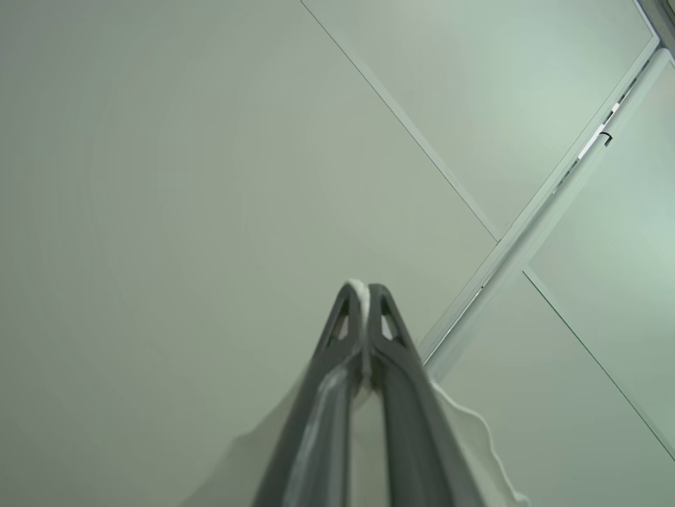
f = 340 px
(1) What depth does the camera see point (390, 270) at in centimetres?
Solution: 45.6
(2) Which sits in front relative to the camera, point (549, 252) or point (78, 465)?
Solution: point (78, 465)
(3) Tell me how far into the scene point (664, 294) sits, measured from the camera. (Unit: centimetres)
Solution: 54.8
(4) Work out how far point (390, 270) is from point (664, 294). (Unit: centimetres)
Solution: 52.6
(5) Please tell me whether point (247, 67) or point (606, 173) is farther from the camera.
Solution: point (606, 173)
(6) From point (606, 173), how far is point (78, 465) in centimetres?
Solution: 82.2
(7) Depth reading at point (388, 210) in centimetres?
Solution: 45.5
